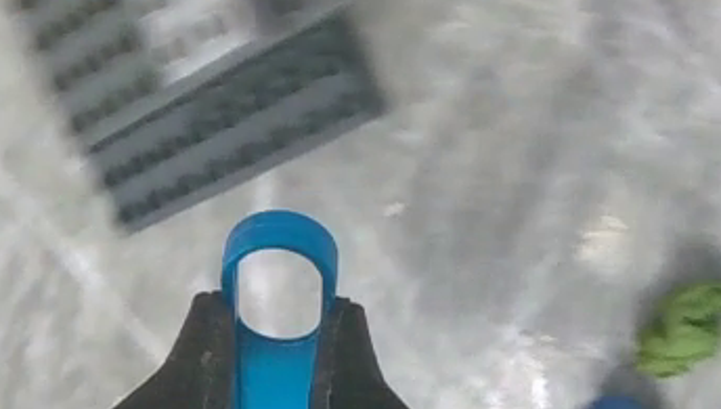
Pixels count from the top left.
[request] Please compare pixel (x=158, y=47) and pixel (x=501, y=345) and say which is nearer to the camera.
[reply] Pixel (x=158, y=47)
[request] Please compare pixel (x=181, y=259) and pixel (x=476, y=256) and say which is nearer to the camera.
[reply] Pixel (x=476, y=256)
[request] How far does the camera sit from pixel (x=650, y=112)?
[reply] 294 mm
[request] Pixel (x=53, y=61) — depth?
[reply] 321 mm
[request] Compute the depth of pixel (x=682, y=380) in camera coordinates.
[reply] 308 mm
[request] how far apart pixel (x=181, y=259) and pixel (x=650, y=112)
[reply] 196 mm
